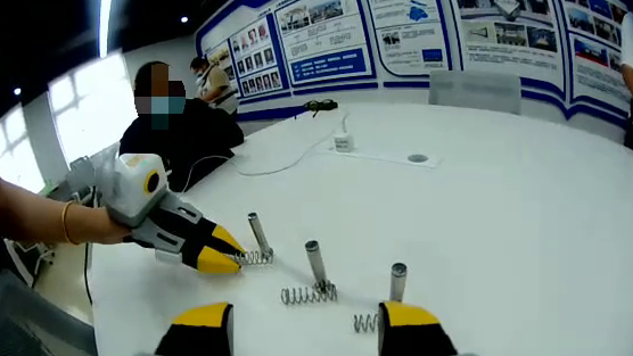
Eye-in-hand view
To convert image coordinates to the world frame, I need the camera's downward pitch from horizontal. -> 25°
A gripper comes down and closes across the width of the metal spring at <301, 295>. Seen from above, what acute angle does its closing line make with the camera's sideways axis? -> 82°
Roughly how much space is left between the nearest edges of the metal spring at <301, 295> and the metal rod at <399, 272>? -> 5.5cm
